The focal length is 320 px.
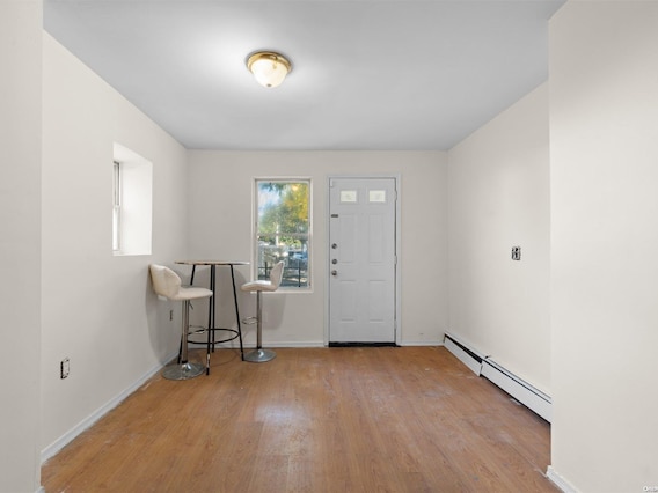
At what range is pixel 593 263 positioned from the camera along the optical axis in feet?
4.91

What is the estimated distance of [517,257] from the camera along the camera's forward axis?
9.07ft

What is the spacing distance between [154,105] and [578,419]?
353 cm

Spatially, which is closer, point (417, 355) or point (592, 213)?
point (592, 213)

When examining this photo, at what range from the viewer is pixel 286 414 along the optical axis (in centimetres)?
235

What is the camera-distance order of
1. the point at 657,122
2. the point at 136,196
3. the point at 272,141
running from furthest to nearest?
the point at 272,141 → the point at 136,196 → the point at 657,122

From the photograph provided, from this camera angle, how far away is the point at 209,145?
374 centimetres

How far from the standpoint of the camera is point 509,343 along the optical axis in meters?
2.87

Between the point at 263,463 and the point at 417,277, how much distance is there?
2.90 meters

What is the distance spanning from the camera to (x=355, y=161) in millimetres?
4087

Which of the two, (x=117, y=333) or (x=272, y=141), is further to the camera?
(x=272, y=141)

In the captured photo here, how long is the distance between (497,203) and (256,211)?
8.89 feet

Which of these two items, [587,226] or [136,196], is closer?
[587,226]

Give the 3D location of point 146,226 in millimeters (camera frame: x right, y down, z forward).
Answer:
(-1723, -192, 2938)

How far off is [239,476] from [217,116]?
2.76 m

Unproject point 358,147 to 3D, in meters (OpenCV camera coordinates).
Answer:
(0.35, -1.21, 3.94)

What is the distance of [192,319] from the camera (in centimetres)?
388

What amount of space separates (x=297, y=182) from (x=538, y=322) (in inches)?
115

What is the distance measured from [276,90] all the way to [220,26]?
739 mm

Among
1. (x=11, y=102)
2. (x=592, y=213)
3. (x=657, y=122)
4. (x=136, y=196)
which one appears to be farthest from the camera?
(x=136, y=196)

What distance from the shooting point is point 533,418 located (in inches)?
94.8

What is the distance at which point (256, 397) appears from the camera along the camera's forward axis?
2619mm

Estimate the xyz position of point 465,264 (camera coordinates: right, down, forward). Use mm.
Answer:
(1530, 202, 3709)
